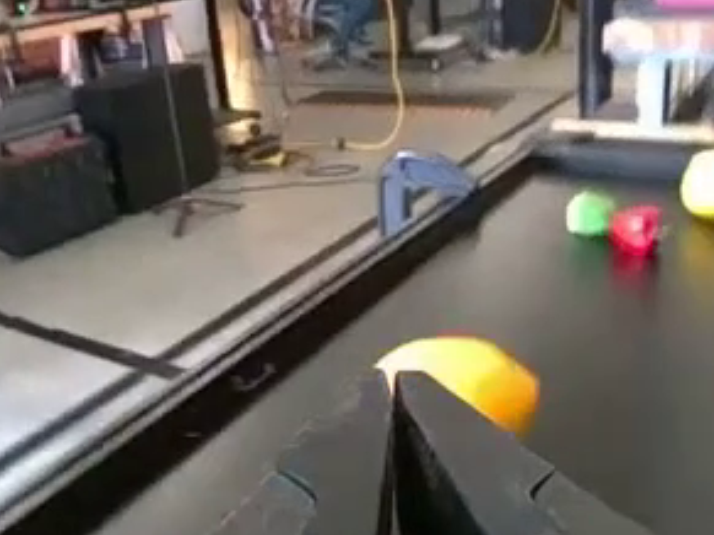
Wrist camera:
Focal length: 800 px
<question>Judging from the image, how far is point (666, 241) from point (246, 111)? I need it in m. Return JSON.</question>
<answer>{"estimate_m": 3.921}</answer>
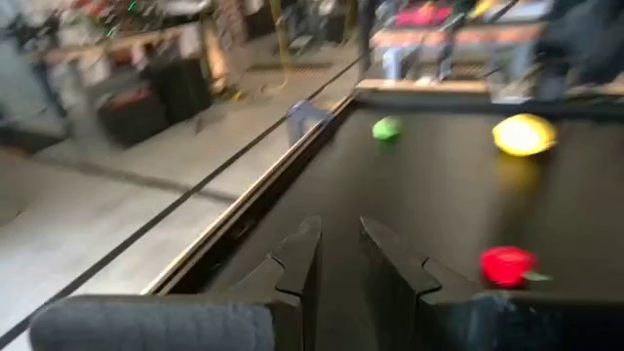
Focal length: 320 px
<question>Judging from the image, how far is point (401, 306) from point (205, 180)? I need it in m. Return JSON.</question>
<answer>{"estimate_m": 2.250}</answer>
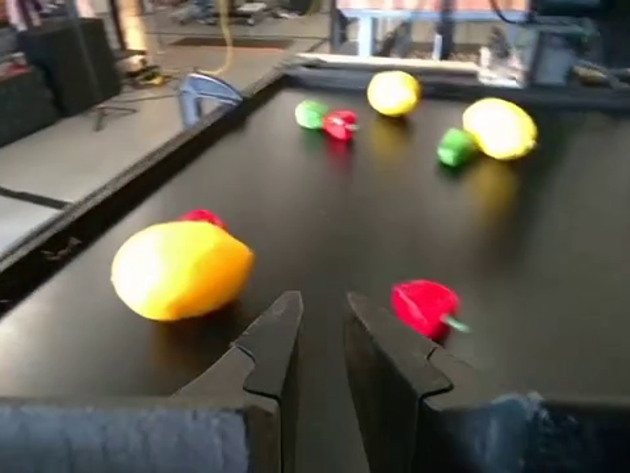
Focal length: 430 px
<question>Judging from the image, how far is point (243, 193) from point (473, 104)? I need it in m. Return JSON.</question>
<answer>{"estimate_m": 0.337}</answer>
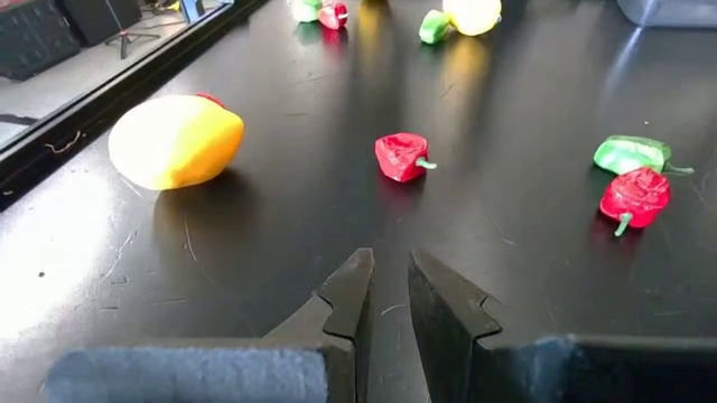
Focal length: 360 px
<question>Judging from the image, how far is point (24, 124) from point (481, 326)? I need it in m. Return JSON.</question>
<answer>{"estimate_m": 2.731}</answer>
